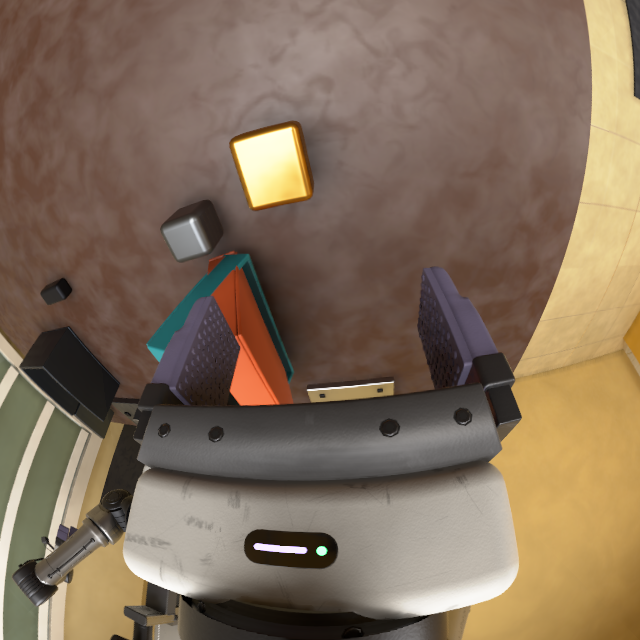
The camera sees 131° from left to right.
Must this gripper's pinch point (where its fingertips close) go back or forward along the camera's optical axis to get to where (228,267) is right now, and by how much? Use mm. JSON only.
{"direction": "forward", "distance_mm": 124}

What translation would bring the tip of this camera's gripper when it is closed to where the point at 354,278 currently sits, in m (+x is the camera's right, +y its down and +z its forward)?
(0.039, -0.043, 0.179)

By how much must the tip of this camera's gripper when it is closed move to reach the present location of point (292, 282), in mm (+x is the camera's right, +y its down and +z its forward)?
(-31, -39, 184)

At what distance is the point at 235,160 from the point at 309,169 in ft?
0.176

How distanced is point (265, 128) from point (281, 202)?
0.182 feet

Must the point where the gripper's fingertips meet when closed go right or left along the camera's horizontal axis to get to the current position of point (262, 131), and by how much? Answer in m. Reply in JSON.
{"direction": "left", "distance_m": 0.038}

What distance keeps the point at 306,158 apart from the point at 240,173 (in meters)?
0.047

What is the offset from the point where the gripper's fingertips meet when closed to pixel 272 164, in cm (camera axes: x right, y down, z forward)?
(-3.2, -10.2, 3.6)

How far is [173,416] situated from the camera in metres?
0.070

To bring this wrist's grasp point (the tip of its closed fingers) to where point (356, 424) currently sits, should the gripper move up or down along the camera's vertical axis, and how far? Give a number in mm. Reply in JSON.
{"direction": "down", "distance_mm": 28}

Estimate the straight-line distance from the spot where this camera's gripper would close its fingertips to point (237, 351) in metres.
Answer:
0.050

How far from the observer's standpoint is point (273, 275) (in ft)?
1.013

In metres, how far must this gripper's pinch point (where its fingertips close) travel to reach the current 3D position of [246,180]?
0.116

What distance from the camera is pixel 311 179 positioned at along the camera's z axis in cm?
18.7

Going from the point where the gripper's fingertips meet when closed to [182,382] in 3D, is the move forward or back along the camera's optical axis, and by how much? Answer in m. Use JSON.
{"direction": "back", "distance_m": 0.040}

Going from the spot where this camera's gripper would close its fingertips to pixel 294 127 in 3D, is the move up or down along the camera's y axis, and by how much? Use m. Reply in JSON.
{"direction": "up", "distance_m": 0.121}

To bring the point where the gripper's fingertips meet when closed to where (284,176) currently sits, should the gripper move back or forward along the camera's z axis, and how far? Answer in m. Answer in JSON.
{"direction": "forward", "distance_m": 0.043}

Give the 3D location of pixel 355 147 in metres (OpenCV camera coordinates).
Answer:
(0.031, -0.151, 0.211)

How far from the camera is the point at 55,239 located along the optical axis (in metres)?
0.256

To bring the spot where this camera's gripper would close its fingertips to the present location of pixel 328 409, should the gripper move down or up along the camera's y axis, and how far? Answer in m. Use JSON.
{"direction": "down", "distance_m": 0.025}
